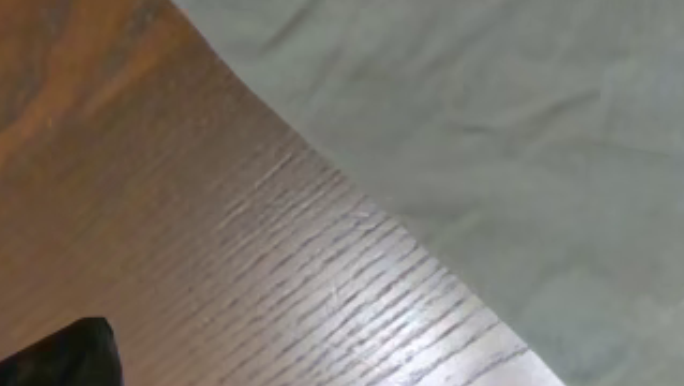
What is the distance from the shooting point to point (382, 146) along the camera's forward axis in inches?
8.66

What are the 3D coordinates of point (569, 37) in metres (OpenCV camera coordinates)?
(0.069, -0.047, 0.200)

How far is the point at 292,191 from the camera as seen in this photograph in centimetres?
24.7

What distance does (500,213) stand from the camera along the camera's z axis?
9.06 inches

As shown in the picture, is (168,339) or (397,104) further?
(168,339)

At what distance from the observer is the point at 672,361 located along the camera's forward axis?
252mm

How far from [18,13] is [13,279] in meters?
0.093

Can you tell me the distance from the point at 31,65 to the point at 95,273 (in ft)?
0.245

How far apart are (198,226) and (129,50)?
6.4 centimetres

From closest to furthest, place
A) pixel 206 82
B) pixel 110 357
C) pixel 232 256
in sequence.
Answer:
pixel 110 357, pixel 206 82, pixel 232 256

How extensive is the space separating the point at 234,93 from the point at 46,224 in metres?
0.081

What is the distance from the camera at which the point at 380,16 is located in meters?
0.201

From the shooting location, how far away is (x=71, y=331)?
0.320 ft

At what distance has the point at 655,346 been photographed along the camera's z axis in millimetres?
250

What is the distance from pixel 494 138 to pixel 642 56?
0.173ft

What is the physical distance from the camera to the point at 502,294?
248 millimetres

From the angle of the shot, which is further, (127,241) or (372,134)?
(127,241)

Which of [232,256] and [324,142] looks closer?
[324,142]

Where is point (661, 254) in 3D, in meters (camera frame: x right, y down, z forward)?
(0.112, 0.022, 0.233)

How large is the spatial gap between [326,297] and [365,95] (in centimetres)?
8.3

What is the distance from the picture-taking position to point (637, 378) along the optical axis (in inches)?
10.10

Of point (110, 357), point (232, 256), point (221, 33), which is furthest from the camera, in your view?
point (232, 256)

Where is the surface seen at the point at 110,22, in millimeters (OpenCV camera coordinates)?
(-73, -55, 231)
